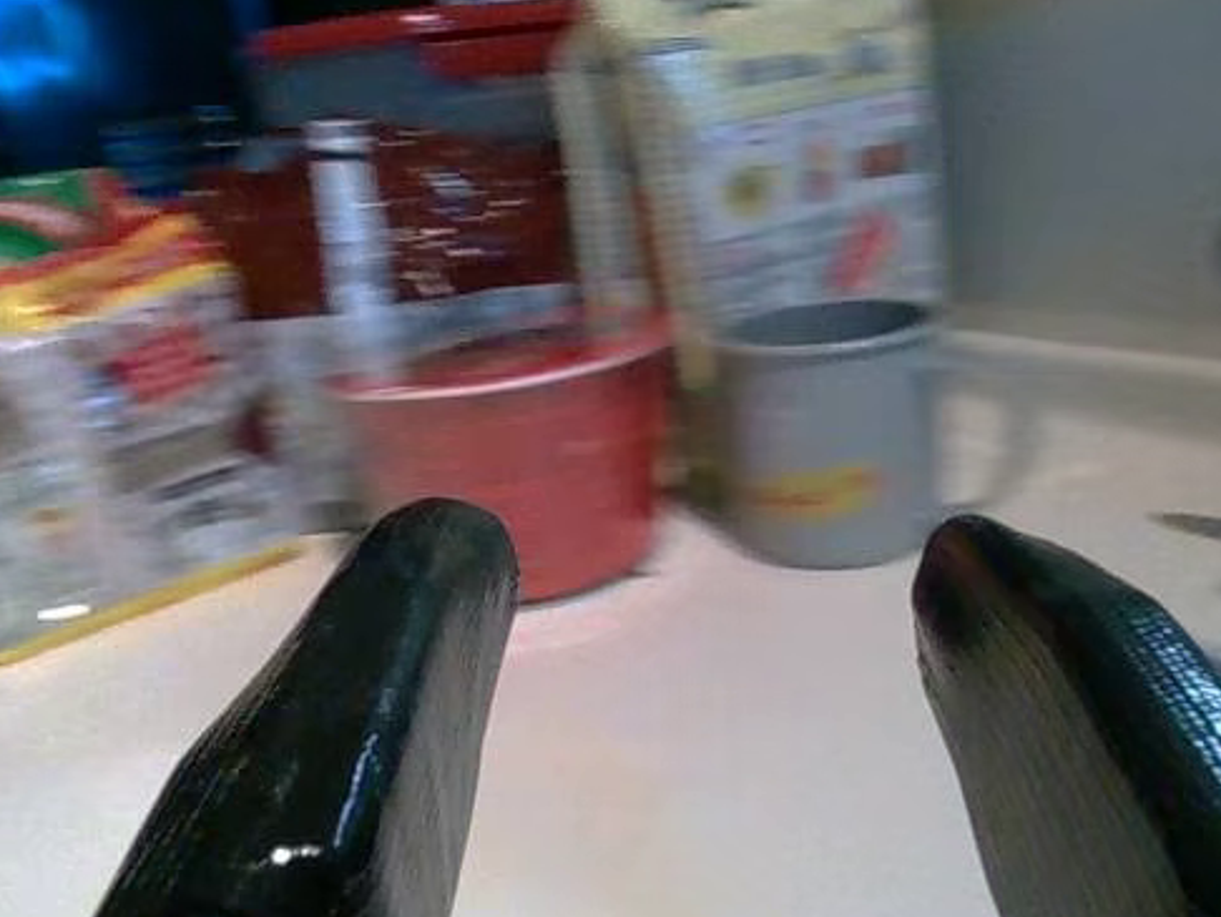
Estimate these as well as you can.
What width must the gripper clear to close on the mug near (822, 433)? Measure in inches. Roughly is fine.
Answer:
3
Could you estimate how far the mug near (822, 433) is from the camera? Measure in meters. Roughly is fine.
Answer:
0.34
